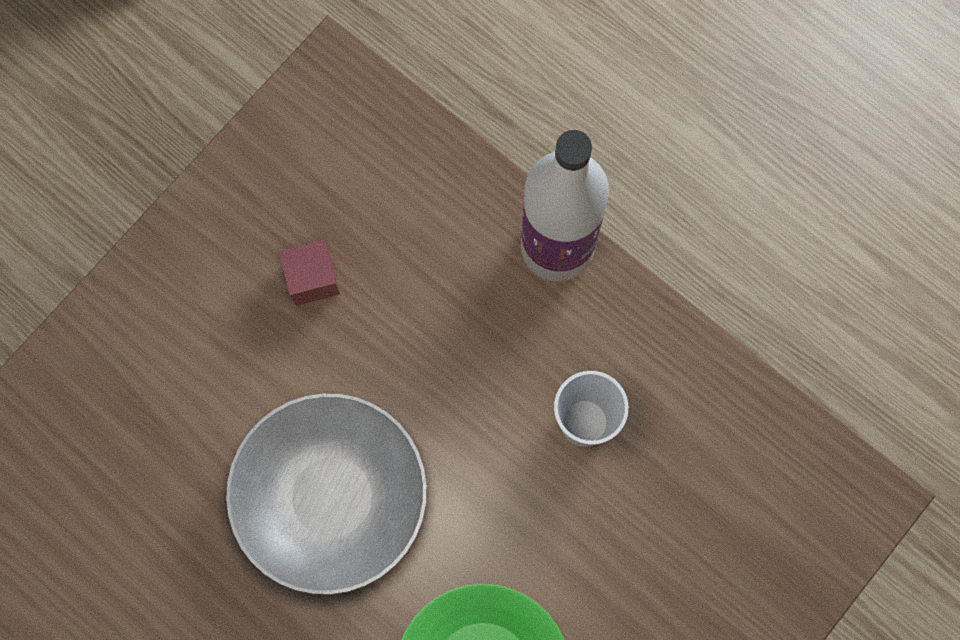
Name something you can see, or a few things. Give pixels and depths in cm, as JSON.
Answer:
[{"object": "block", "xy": [309, 272], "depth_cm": 140.5}, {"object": "bowl", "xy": [326, 493], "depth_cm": 139.9}]

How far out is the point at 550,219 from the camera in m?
1.260

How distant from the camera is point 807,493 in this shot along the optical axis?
139.9cm

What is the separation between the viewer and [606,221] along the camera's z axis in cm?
220.9

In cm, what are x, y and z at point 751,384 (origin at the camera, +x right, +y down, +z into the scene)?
(27.4, 6.5, 142.3)

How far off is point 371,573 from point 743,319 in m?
0.998

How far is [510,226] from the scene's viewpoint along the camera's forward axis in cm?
146.2

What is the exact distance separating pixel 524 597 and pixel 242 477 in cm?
29.7

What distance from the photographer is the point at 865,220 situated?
2.205 metres

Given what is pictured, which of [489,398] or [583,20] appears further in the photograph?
[583,20]

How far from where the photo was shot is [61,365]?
1.434 m

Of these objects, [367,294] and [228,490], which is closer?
[228,490]

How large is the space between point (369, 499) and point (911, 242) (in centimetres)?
115.6

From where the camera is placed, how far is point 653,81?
88.94 inches

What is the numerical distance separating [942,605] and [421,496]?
1059mm

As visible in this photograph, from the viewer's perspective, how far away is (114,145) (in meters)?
2.244

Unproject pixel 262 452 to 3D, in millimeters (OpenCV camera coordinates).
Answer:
(-214, 130, 1388)

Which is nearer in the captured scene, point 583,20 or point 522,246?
point 522,246
